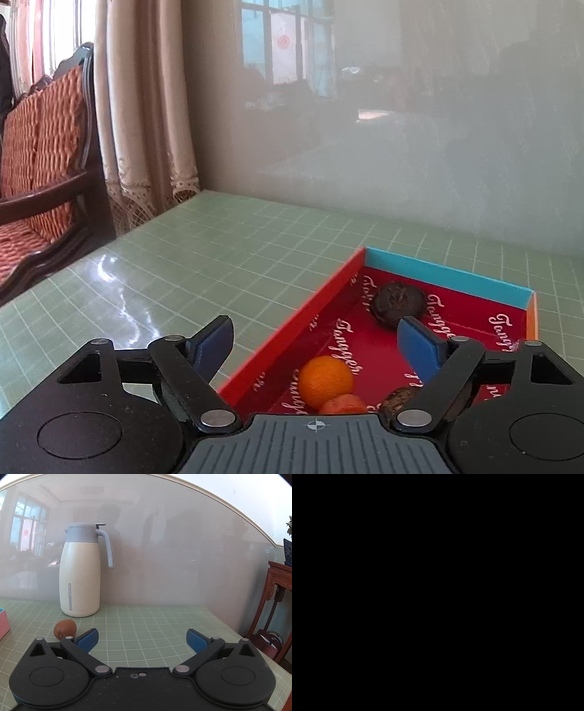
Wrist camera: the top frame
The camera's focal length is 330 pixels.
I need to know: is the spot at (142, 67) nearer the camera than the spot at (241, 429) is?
no
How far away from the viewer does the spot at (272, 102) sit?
approx. 21.3 in
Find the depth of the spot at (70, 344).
approx. 10.6 in
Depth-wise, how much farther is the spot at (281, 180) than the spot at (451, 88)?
approx. 8.3 in
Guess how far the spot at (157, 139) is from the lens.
approx. 24.3 in
